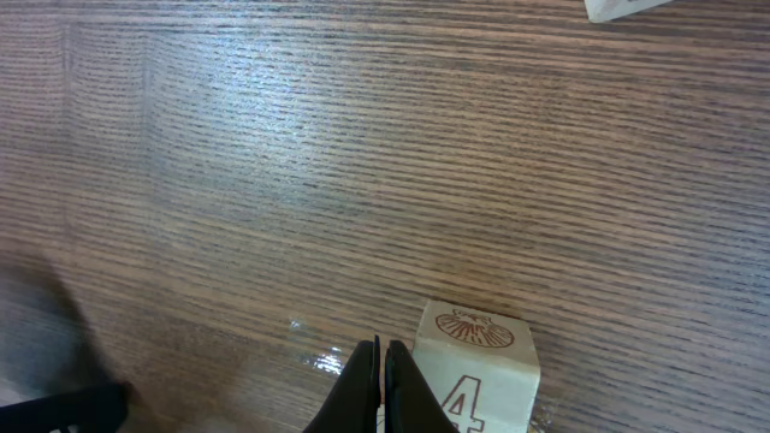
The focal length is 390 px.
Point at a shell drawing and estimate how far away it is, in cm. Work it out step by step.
Position in the image: (472, 328)
Opposite edges: (435, 320), (514, 338)
Size in the image = √((514 - 435)² + (338 - 320)²) = 81 px
Real size ≈ 2.2 cm
Distance from the camera = focal length × real size / size in the image = 390 × 2.2 / 81 = 10.6 cm
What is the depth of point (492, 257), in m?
0.12
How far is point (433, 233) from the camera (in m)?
0.12
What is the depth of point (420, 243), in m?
0.12
